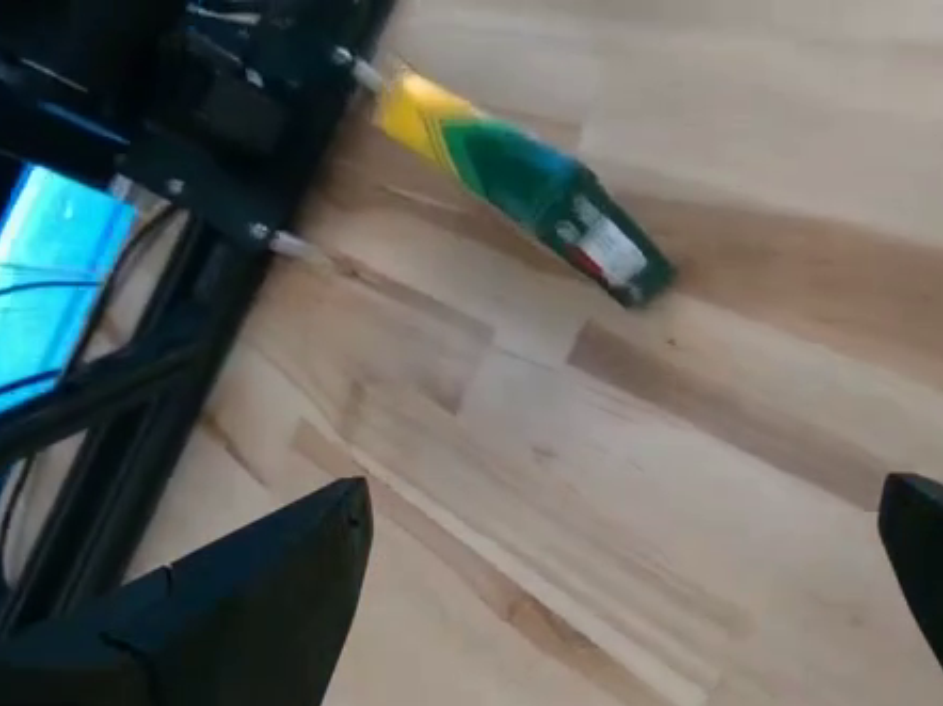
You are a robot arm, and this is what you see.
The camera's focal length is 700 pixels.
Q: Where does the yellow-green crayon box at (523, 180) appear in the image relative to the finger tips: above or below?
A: Above
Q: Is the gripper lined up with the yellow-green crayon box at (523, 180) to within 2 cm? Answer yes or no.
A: No
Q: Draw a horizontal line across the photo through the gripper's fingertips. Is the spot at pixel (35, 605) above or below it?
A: Below
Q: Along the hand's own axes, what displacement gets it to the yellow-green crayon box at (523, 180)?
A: Left 2.5 cm; up 4.0 cm; forward 13.1 cm
